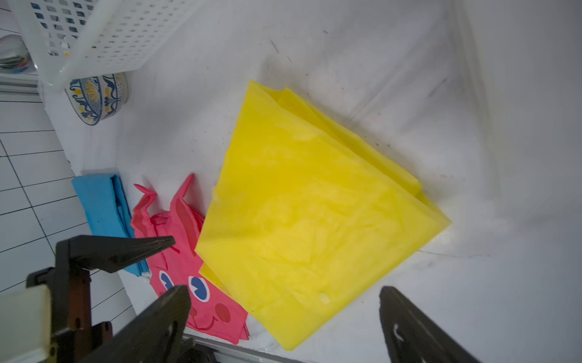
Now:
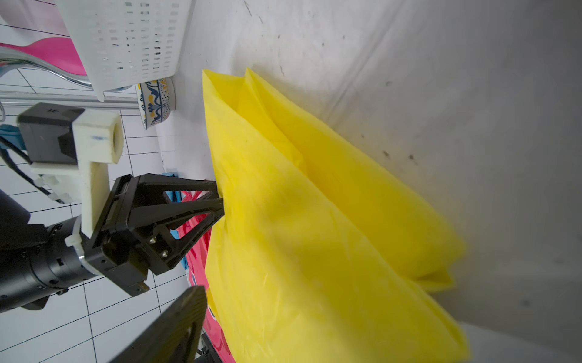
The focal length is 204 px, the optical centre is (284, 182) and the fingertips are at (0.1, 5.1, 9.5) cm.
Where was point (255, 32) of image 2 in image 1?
[283, 65]
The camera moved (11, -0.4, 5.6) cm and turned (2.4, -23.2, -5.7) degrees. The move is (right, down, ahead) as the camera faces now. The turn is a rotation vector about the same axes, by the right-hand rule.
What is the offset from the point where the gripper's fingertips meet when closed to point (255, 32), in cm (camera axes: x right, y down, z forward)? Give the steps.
Match in image 1: (283, 65)
Lens distortion: small
With the camera's turn undone = (283, 65) rotated by (-2.4, 23.2, 5.7) degrees = (382, 70)
Shift in x = 382 - 255 = 127 px
Pixels from centre = 382 - 284 = 98 px
Depth = (focal length · move right - pixels from centre · move ahead) / shift = (204 · 11 - 98 · 5.6) / 127 = (2244 - 548.8) / 127 = 1695.2 / 127 = 13.3 cm
Right of the camera ≈ -1.9 cm
Down from the camera ≈ -9.1 cm
Offset = (right, down, depth) - fingertips = (-1.9, -9.1, 13.3) - (0.1, 5.1, 9.5) = (-2.0, -14.2, 3.8) cm
Would closing now pinch that exact spot? no
